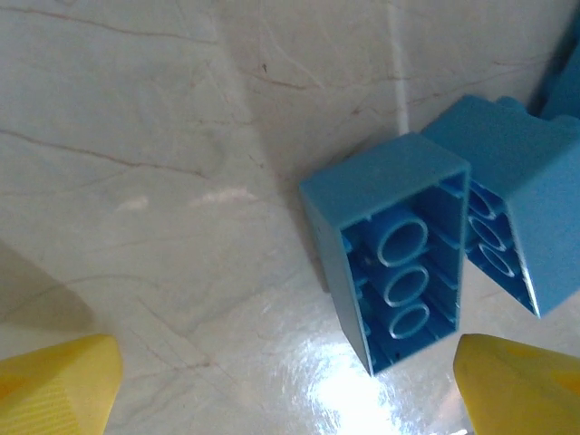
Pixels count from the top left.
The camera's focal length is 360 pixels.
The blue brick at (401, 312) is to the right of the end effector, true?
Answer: yes
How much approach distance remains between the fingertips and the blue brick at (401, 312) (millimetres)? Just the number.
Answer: 7
